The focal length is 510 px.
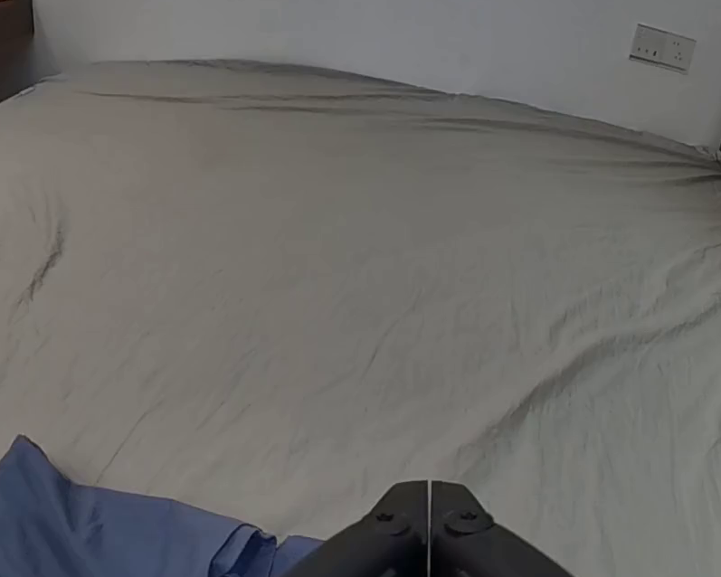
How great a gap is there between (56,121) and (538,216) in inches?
41.85

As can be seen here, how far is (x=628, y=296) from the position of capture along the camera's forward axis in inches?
24.79

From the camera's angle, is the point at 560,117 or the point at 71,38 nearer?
the point at 560,117

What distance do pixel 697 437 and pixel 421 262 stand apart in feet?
1.307

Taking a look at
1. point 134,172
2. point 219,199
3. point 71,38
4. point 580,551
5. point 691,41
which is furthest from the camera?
point 71,38

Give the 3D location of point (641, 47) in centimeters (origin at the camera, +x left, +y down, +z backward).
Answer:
(-73.9, -65.3, -113.3)

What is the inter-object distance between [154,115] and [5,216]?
0.459 meters

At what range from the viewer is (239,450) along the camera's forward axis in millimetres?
426

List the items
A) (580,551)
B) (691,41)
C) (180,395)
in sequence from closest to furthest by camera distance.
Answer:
1. (580,551)
2. (180,395)
3. (691,41)

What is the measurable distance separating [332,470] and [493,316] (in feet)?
0.899

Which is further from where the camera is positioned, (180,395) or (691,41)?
(691,41)

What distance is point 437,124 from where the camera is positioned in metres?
1.100

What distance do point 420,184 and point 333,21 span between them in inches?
28.99

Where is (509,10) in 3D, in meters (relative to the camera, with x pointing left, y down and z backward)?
(-0.373, -0.730, -1.172)

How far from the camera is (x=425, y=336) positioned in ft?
1.816

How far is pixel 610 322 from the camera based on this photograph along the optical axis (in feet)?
1.922

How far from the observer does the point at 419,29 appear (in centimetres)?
125.6

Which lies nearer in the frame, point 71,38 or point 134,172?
point 134,172

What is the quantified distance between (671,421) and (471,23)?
113.7cm

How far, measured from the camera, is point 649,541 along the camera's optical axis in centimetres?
35.5

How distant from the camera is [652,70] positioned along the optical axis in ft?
3.799

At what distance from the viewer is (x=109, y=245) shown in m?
0.655

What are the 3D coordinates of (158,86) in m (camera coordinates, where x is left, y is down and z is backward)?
(0.546, -0.522, -1.234)
